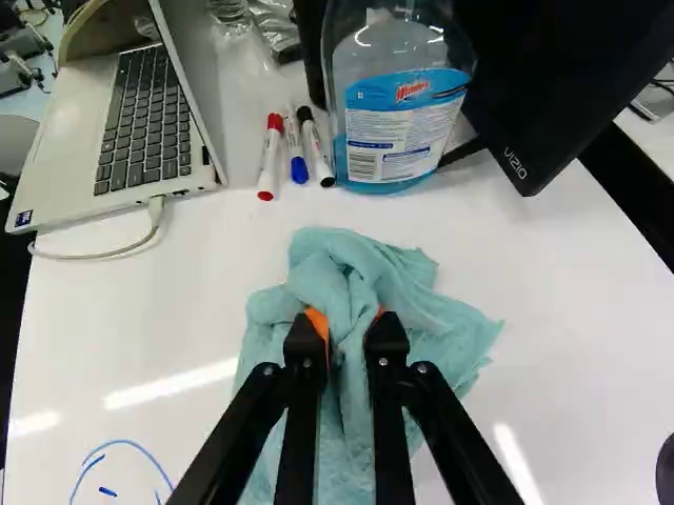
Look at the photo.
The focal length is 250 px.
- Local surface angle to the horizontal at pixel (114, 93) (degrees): 1
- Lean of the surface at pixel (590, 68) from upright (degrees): 0
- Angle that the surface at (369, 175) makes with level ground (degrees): 89
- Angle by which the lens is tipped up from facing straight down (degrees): 26
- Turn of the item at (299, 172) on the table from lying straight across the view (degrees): 80
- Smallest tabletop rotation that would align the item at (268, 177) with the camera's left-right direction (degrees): 90
